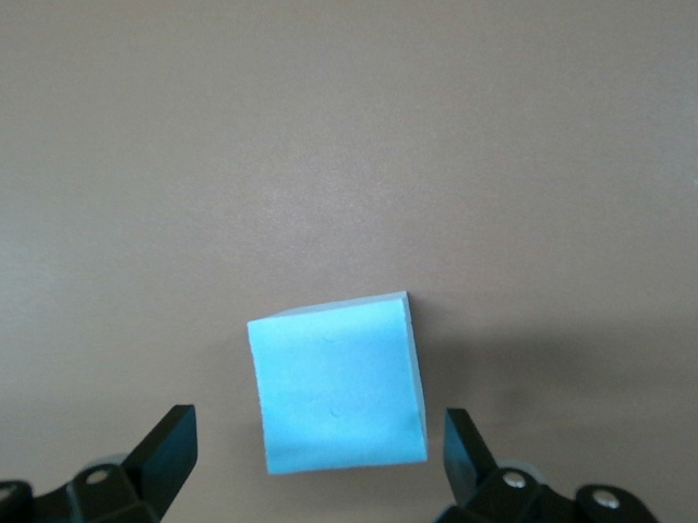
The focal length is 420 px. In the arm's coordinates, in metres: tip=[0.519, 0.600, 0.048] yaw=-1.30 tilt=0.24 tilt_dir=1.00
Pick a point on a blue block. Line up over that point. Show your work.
Blue block: at (335, 364)
Going straight down, the gripper lands at: (323, 416)
Gap right in the picture: about 0.007 m
Gap up in the picture: about 0.021 m
Picture right, in the arm's axes = (cos(yaw), sin(yaw)) = (cos(-1.30), sin(-1.30)) = (0.267, -0.964)
Picture up, in the arm's axes = (-sin(yaw), cos(yaw)) = (0.964, 0.267)
Move = gap right * picture right + gap up * picture up = 0.007 * (0.267, -0.964) + 0.021 * (0.964, 0.267) = (0.022, -0.001) m
Goal = tip + move = (0.519, 0.600) + (0.022, -0.001) = (0.541, 0.599) m
Distance to move = sqrt(0.022^2 + (-0.001)^2) = 0.022 m
Lined up before moving (within 0.02 m)? 0.022 >= 0.02, so no
